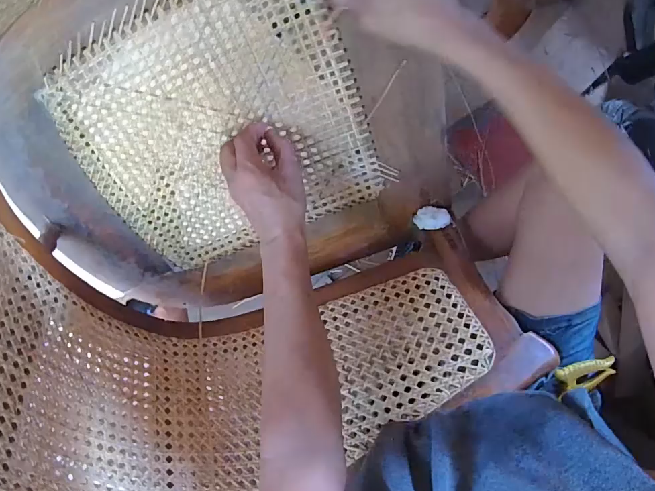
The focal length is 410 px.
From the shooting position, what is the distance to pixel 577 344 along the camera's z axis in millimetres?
445

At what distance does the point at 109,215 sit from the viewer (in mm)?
477

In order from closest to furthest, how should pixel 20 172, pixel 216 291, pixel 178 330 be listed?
pixel 20 172 < pixel 178 330 < pixel 216 291

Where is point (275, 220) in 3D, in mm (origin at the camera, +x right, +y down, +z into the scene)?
(-52, -25, 418)

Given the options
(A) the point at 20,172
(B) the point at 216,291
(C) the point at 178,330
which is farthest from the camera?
(B) the point at 216,291

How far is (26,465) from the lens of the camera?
26.5cm

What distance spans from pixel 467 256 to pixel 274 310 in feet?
0.967

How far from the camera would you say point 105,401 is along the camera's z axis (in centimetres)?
40.0

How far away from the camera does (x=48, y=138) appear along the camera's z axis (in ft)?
1.251

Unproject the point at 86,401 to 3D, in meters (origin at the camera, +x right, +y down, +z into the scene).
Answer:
(-0.264, 0.171, 0.375)

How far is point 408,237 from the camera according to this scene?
2.074 ft

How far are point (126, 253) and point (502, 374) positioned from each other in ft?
1.680

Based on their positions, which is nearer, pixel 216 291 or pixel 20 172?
pixel 20 172

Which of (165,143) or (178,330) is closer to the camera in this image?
(165,143)

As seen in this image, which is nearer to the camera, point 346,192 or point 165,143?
point 165,143

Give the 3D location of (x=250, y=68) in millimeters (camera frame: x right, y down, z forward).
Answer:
(-77, -189, 403)

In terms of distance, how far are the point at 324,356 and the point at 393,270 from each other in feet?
0.722

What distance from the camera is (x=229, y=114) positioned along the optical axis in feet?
1.421

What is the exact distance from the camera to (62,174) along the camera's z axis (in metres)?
0.420

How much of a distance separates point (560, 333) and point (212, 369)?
18.16 inches

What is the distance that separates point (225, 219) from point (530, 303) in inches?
16.38

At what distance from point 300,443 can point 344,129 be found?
13.85 inches

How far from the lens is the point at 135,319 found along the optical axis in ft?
1.699
